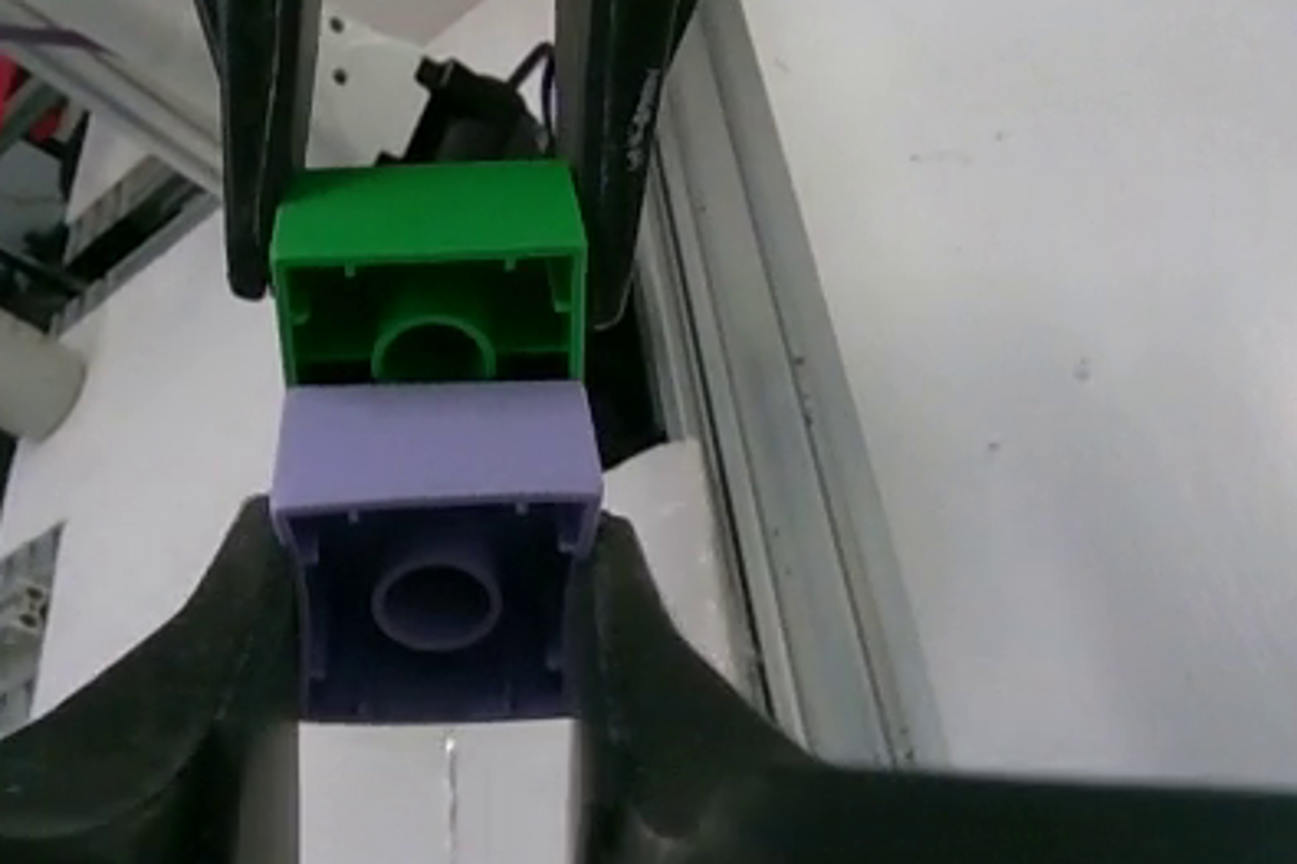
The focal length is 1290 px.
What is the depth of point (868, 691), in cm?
44.3
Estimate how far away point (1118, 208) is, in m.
0.465
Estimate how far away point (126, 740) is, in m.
0.083
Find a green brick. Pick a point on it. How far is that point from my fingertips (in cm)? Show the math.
Where the fingertips would meet: at (453, 534), depth ≈ 14.9 cm
Green brick: at (415, 271), depth ≈ 13.7 cm
Forward = object depth - fingertip depth = 13.7 - 14.9 = -1.2 cm
Right of the fingertips ≈ -0.4 cm
Down from the fingertips ≈ -2.9 cm
Total distance = √(forward² + right² + down²) = √((-1.2)² + (-0.4)² + (-2.9)²) = 3.2 cm
